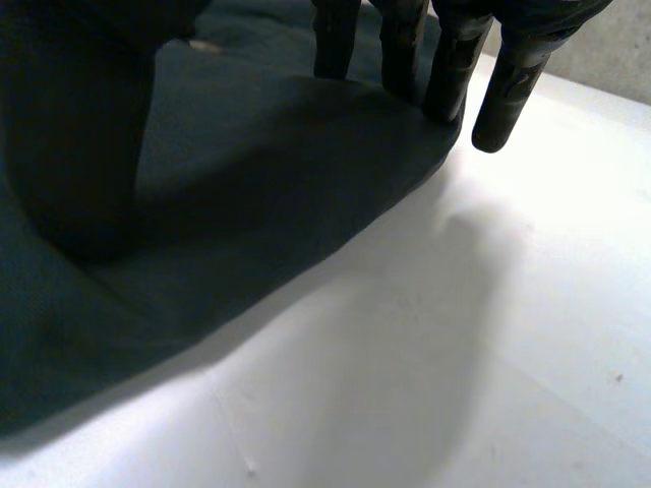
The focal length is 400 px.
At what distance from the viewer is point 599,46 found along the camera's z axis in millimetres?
504

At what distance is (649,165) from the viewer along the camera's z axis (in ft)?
1.182

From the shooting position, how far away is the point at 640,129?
0.421m

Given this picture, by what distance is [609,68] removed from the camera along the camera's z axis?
50.5 cm

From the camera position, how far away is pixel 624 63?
0.494 m
